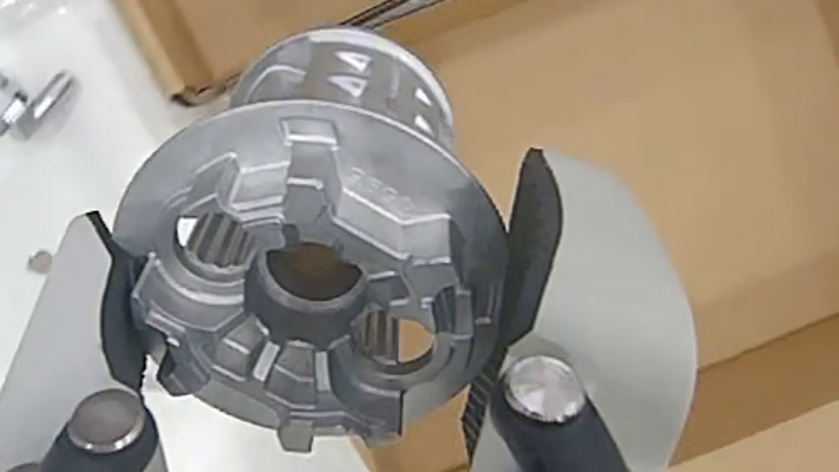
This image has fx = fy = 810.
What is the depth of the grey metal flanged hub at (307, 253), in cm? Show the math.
Actual span ≈ 4.9 cm
Opposite edges: (143, 328), (474, 178)
Apparent span = √((474 − 143)² + (328 − 178)²) = 363 px
Depth = focal length × actual span ÷ apparent span = 810 × 4.9 ÷ 363 = 10.9 cm
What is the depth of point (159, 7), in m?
0.336
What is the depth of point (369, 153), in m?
0.105
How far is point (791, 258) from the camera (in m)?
0.390
